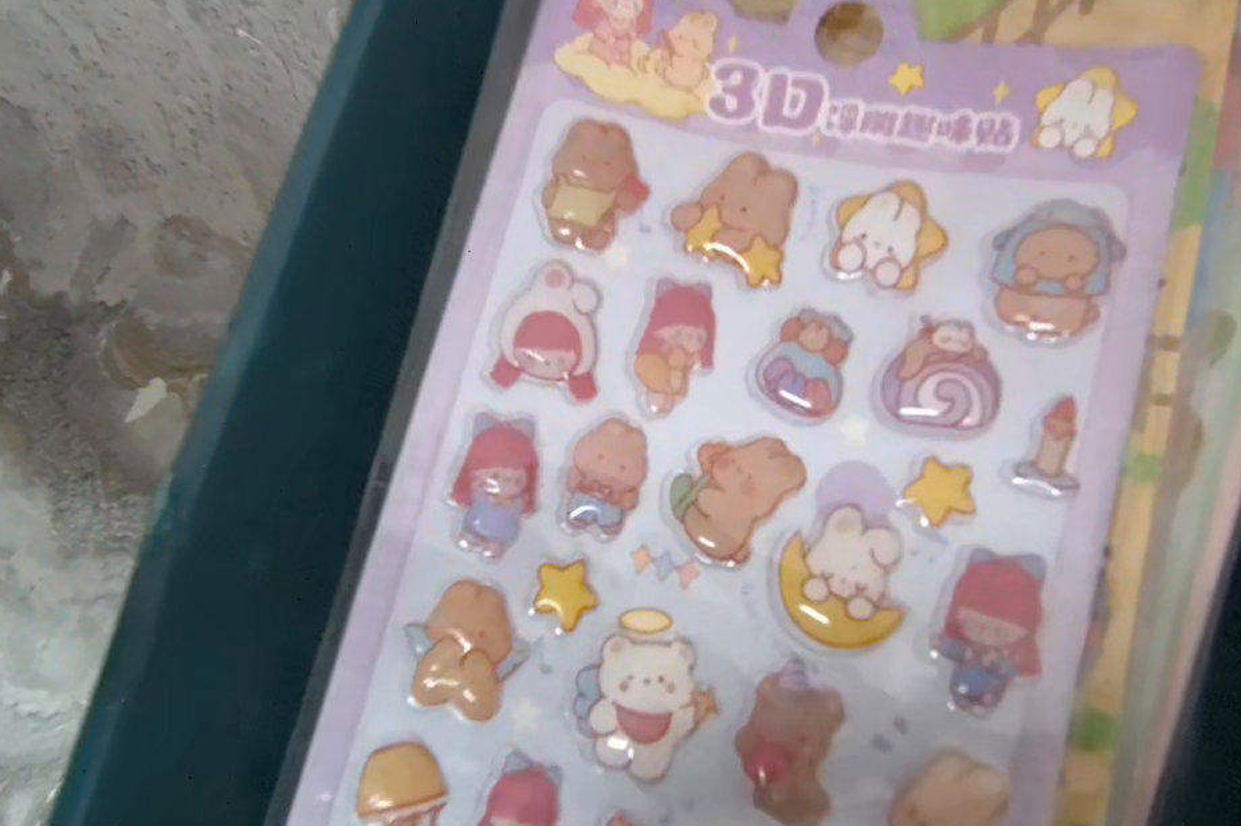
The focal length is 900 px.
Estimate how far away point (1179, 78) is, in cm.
12.3
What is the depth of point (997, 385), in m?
0.12
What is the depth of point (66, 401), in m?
0.23
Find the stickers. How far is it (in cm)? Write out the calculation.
Position in the image: (761, 482)
Opposite edges: (690, 546), (772, 436)
Apparent size = sqrt((772 - 690)^2 + (546 - 436)^2) = 137 px
Real size ≈ 1.9 cm
Depth = focal length * real size / apparent size = 900 * 1.9 / 137 = 12.5 cm
